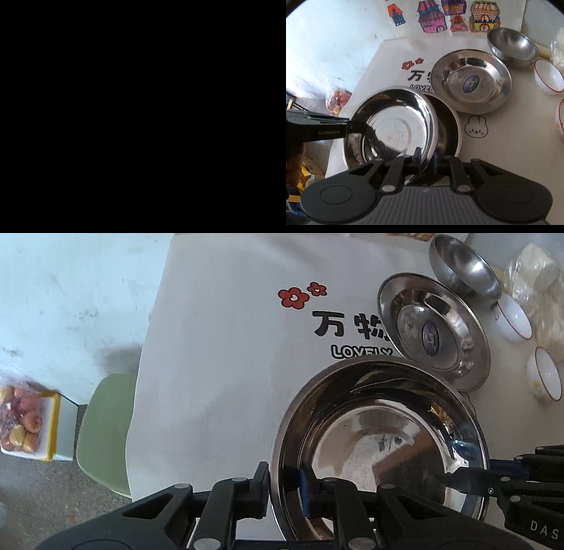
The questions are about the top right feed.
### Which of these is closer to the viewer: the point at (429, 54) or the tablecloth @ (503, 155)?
tablecloth @ (503, 155)

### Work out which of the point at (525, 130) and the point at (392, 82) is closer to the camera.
point at (525, 130)

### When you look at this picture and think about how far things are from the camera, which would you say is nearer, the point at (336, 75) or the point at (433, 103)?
point at (433, 103)

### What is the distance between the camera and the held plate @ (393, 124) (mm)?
182

